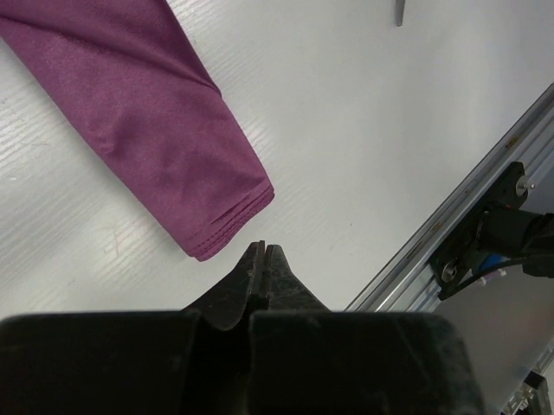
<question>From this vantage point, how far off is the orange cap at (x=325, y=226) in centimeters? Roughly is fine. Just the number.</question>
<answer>orange cap not found</answer>
